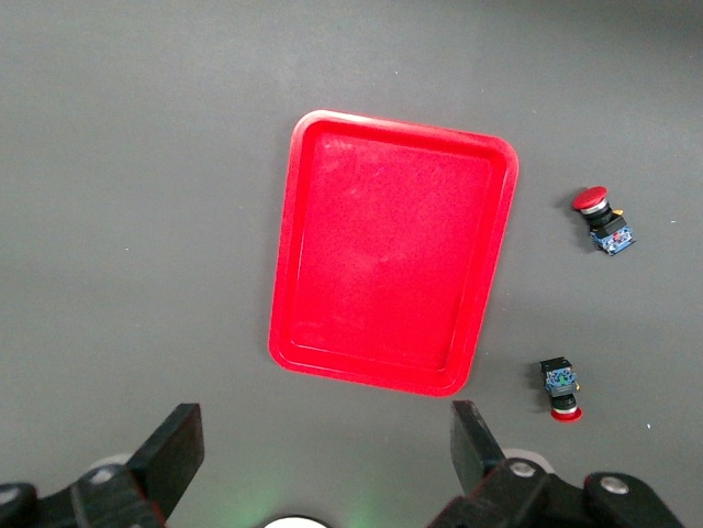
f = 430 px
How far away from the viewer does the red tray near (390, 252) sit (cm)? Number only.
54.8

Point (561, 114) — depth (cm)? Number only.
49.6

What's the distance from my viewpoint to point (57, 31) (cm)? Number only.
51.3

